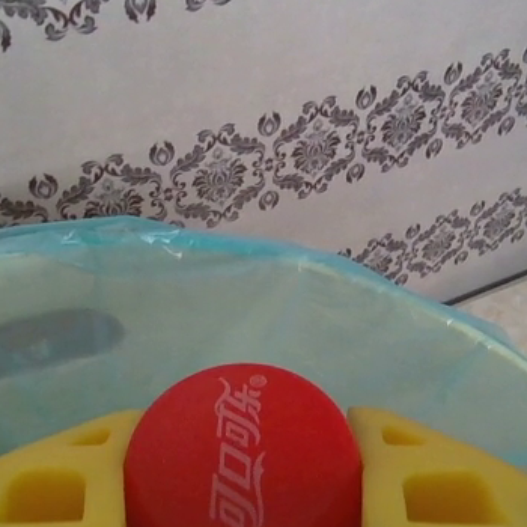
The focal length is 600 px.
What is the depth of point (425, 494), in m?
0.07
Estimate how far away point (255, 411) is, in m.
0.08
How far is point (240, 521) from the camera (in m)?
0.06
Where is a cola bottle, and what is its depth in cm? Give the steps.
Pixel: (243, 473)
Opposite edges: (124, 474), (360, 474)
Apparent span = 360 − 124 = 236 px
Physical span ≈ 2.9 cm
Distance = focal length × physical span / apparent span = 600 × 2.9 / 236 = 7.4 cm
